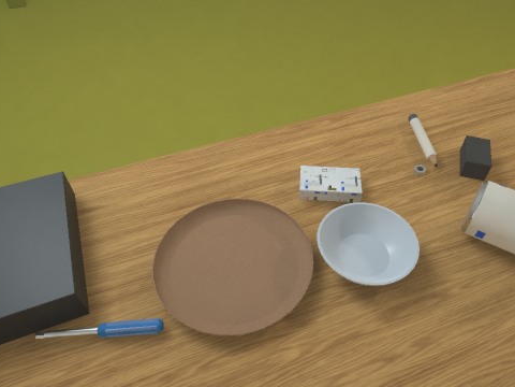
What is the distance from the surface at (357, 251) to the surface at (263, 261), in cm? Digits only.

12

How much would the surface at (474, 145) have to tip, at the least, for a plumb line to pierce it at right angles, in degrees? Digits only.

0

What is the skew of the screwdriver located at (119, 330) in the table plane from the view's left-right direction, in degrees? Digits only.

3

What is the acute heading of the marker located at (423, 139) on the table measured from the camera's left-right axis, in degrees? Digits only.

88

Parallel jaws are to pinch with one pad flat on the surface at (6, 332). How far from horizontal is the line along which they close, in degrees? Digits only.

0

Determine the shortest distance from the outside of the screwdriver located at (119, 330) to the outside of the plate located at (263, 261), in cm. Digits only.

1

